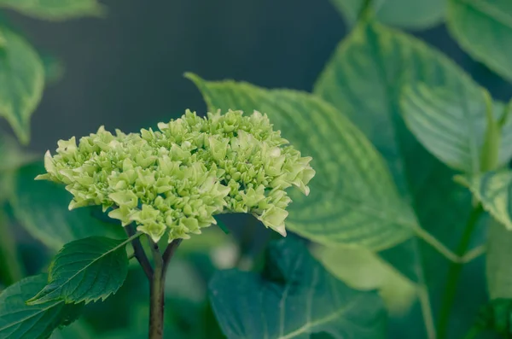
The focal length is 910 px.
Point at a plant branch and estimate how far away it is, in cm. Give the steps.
Position in the image: (140, 252)
Edge pixels: (128, 225), (151, 278)
Span in pixels = √((151 - 128)² + (278 - 225)²) = 58 px
True span ≈ 2.0 cm
Distance = focal length · true span / span in pixels = 910 · 2.0 / 58 = 31.4 cm
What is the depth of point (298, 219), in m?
0.400
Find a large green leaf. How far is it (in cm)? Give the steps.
Position in the image: (335, 163)
Edge pixels: (195, 76), (398, 242)
Span in pixels = √((398 - 195)² + (242 - 76)²) = 262 px
True span ≈ 12.1 cm
Distance = focal length · true span / span in pixels = 910 · 12.1 / 262 = 42.0 cm
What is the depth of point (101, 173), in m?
0.293
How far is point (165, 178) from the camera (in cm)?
28.9
